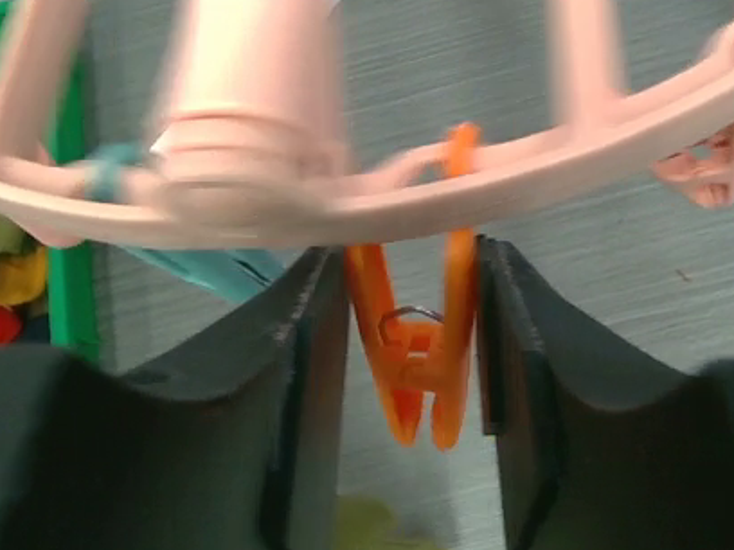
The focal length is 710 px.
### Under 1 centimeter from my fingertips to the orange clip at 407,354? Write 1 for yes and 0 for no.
0

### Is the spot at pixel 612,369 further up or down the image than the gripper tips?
down

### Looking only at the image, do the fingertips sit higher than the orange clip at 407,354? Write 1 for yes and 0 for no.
1

